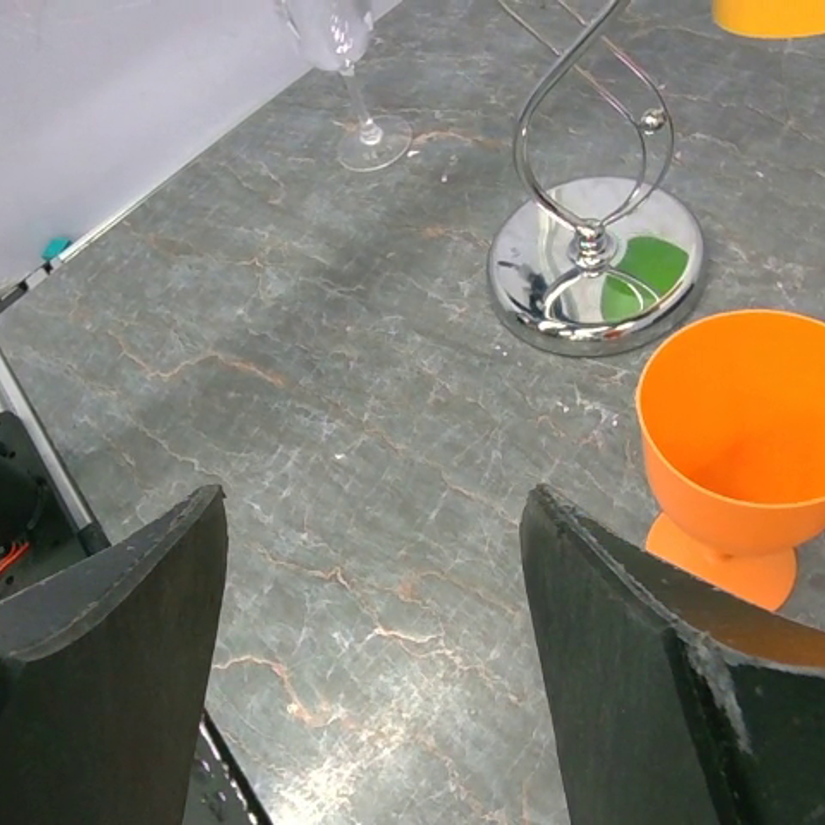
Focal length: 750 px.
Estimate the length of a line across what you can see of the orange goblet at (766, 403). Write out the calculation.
Real span: about 8.9 cm
Endpoints: (753, 310), (786, 546)
Span in pixels = sqrt((786 - 753)^2 + (546 - 310)^2) = 238 px
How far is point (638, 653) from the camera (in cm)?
8.2
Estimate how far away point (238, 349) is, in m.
0.577
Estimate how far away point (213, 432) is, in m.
0.544
